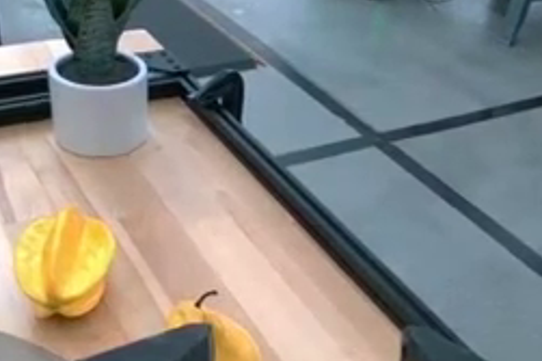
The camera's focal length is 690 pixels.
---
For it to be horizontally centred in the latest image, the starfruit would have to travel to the right.
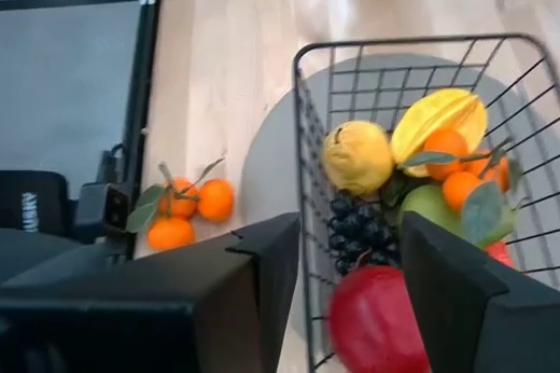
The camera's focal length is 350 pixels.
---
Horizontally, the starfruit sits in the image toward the right.
